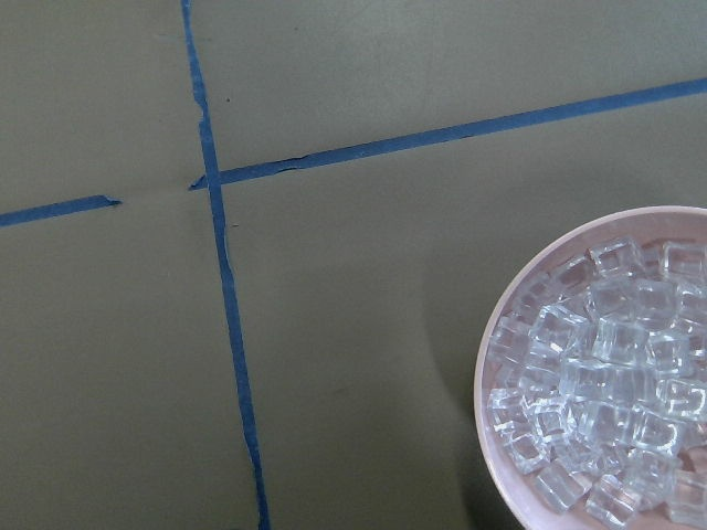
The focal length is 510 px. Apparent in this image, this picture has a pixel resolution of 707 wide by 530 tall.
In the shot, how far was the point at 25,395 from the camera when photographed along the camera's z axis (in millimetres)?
390

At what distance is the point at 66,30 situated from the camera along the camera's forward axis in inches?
15.78

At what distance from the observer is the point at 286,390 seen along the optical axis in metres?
0.374

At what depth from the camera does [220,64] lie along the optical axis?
0.389m

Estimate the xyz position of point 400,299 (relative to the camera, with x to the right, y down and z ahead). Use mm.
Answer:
(33, 26, 370)

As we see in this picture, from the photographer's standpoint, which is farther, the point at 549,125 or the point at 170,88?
the point at 170,88

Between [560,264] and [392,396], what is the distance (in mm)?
148

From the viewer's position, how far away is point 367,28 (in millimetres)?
382

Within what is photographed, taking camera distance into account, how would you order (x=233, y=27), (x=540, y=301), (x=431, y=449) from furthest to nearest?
(x=233, y=27)
(x=431, y=449)
(x=540, y=301)

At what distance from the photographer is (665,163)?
0.360 m

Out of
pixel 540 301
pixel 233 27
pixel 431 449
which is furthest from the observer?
pixel 233 27

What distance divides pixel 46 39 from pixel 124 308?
22.3 cm

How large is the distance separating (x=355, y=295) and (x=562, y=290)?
14.1 centimetres

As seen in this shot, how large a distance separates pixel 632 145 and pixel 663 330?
5.46 inches

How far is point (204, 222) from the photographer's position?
0.385 meters

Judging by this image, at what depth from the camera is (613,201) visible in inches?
14.24

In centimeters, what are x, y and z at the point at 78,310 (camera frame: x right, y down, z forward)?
(-21.1, 3.6, 39.0)

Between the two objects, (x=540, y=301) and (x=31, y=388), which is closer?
(x=540, y=301)

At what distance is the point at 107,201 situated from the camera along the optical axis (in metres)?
0.392

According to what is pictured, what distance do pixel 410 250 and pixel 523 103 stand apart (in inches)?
5.28

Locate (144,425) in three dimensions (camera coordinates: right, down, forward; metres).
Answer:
(-0.158, 0.121, 0.382)

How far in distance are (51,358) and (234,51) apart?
10.76 inches
